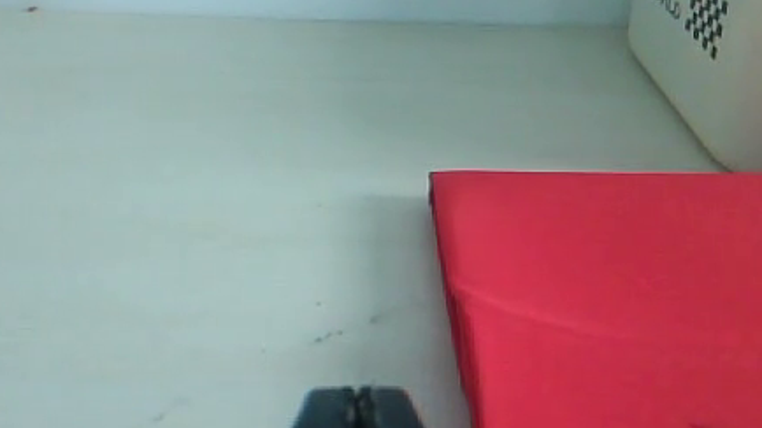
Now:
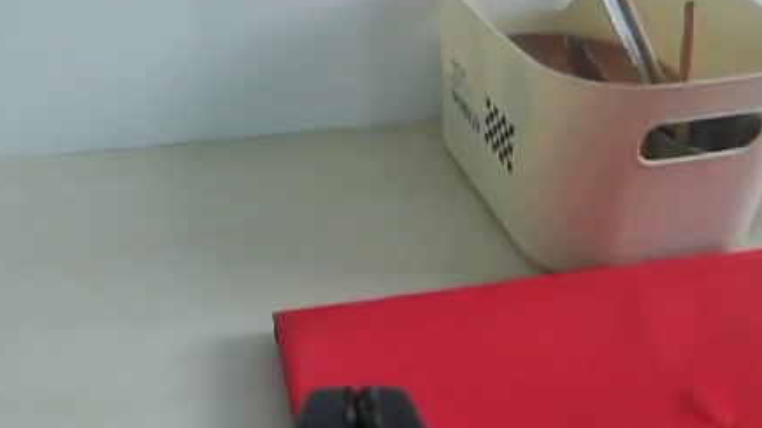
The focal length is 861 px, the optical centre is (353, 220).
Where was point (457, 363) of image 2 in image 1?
[633, 245]
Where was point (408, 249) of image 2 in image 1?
[580, 139]
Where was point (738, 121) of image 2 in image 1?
out of view
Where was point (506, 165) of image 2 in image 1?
[709, 52]
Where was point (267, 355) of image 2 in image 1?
[418, 217]
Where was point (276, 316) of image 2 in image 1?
[432, 176]
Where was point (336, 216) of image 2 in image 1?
[502, 101]
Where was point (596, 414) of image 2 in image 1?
out of view
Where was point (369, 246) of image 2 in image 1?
[537, 131]
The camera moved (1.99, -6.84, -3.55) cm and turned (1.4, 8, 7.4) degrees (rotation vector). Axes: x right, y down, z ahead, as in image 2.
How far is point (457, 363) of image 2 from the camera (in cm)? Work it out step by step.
Match in image 1: (633, 245)
Lens distortion: small
Without the rotation = (633, 245) rotated by (-1.4, -8, -7.4) degrees = (508, 237)
Shift in y = 237 - 363 = -126 px
Pixels from centre = 237 - 220 = 17 px
Depth = (focal length × move down - pixels from centre × move ahead) / shift = (861 × (-6.84) - 17 × (-3.55)) / (-126) = (-5889.24 - (-60.35)) / (-126) = -5828.89 / (-126) = 46.3 cm
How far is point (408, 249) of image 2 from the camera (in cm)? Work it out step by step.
Match in image 1: (580, 139)
Lens distortion: small
Without the rotation = (580, 139) rotated by (-1.4, -8, -7.4) degrees = (445, 142)
Shift in y = 142 - 249 = -107 px
Pixels from centre = 142 - 220 = -78 px
Depth = (focal length × move down - pixels from centre × move ahead) / shift = (861 × (-6.84) - (-78) × (-3.55)) / (-107) = (-5889.24 - 276.9) / (-107) = -6166.14 / (-107) = 57.6 cm
